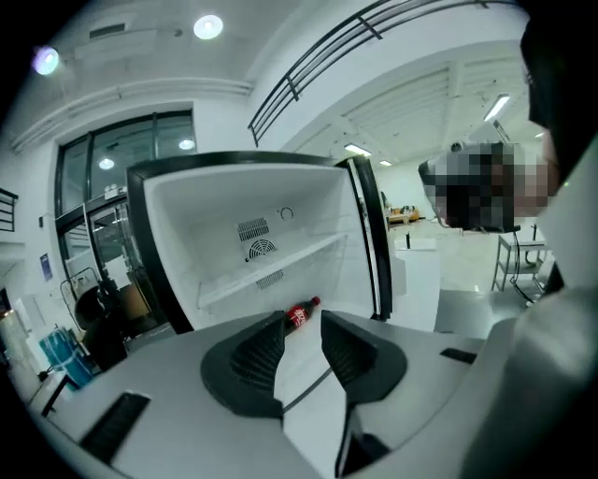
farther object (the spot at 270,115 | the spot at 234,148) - The spot at 234,148.
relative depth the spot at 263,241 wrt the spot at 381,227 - 8.7 centimetres.
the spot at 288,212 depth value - 48.2 centimetres.
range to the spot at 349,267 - 43.8 centimetres.
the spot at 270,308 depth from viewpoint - 43.7 centimetres.
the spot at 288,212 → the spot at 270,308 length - 32.9 centimetres.
